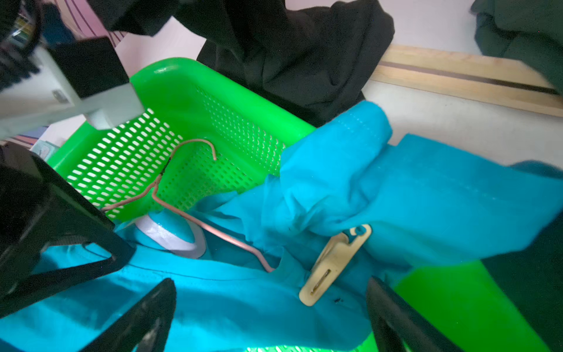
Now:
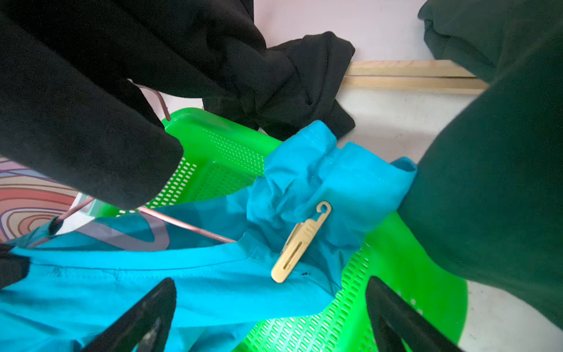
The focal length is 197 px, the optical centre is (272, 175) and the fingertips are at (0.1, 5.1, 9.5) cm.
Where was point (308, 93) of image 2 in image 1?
[334, 71]
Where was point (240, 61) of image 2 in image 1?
[259, 9]
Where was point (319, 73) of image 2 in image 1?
[351, 48]
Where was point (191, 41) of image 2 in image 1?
out of view
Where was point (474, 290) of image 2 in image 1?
out of view
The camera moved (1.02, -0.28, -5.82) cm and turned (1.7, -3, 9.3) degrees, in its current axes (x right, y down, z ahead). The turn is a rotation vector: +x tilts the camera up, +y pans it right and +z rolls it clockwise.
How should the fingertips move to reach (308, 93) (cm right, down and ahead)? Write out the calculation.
Same point in image 1: (334, 71)
Lens distortion: small
With the camera's turn undone = (334, 71) rotated by (-1.7, 3, -9.3) degrees = (327, 67)
Shift in y = 67 - 93 = -26 px
Pixels from centre = 67 - 175 = -108 px
Depth = (focal length * move down - pixels from centre * move ahead) / shift = (197 * (-0.28) - (-108) * (-5.82)) / (-26) = (-55.16 - 628.56) / (-26) = -683.72 / (-26) = 26.3 cm
Right of the camera ~ 4.9 cm
Down from the camera ~ -10.2 cm
Offset = (right, down, depth) - fingertips = (4.9, -10.2, 26.3) - (0.1, 5.1, 9.5) = (4.8, -15.3, 16.8) cm
Between the fingers? no
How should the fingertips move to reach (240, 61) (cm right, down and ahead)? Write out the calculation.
Same point in image 1: (259, 9)
Lens distortion: small
With the camera's turn undone = (259, 9) rotated by (-1.7, 3, -9.3) degrees = (244, 23)
Shift in y = 23 - 61 = -38 px
Pixels from centre = 23 - 175 = -152 px
Depth = (focal length * move down - pixels from centre * move ahead) / shift = (197 * (-0.28) - (-152) * (-5.82)) / (-38) = (-55.16 - 884.64) / (-38) = -939.8 / (-38) = 24.7 cm
Right of the camera ~ -4.0 cm
Down from the camera ~ -13.4 cm
Offset = (right, down, depth) - fingertips = (-4.0, -13.4, 24.7) - (0.1, 5.1, 9.5) = (-4.1, -18.5, 15.2) cm
Between the fingers? no
